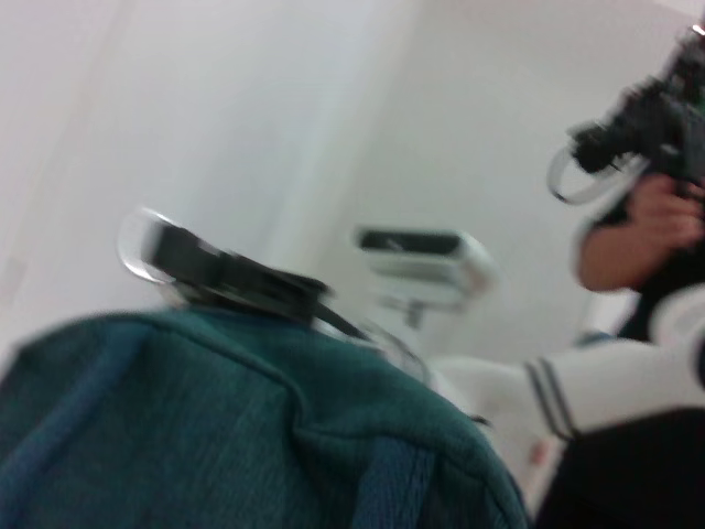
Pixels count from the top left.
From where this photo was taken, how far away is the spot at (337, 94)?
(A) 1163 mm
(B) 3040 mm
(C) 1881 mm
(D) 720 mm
A
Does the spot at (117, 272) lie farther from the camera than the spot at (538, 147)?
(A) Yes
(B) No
B
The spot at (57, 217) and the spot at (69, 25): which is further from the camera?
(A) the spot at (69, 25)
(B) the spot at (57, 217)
B
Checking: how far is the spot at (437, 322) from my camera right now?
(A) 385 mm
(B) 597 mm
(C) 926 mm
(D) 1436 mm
D
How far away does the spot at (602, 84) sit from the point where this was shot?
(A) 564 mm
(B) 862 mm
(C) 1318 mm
C
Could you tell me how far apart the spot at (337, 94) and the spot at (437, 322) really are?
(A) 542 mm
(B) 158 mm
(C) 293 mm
A
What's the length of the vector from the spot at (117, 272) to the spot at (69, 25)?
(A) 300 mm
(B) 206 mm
A
